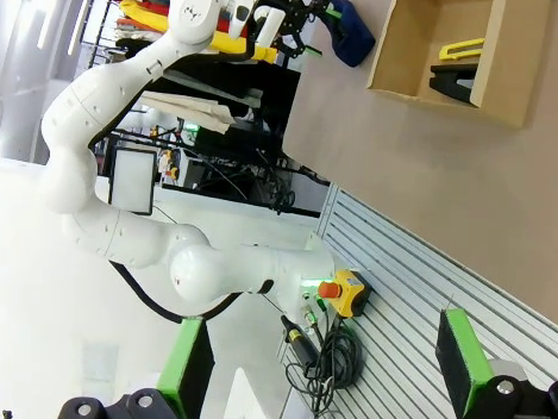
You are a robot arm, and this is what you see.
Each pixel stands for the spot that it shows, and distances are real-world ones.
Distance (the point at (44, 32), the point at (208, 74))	3.87 meters
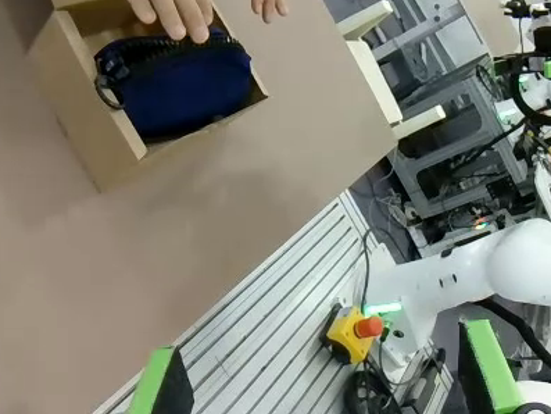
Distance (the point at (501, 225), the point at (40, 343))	2.58 meters
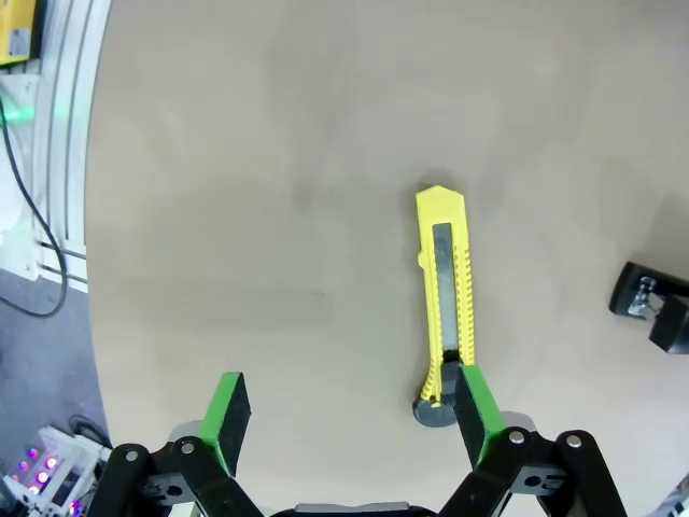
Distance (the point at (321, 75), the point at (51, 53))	0.34 meters
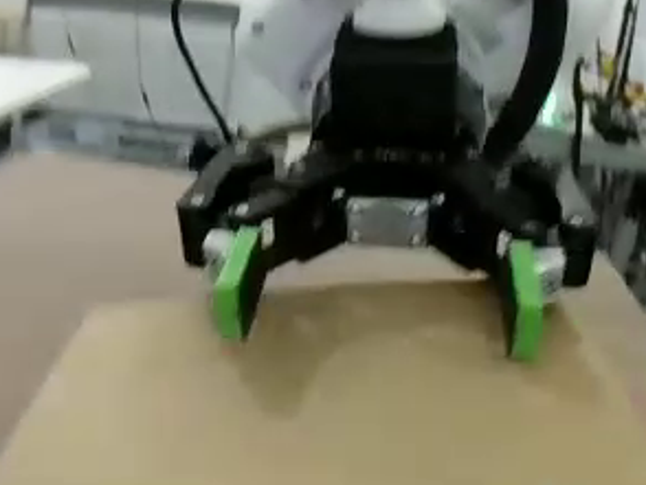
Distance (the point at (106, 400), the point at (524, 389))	0.13 meters
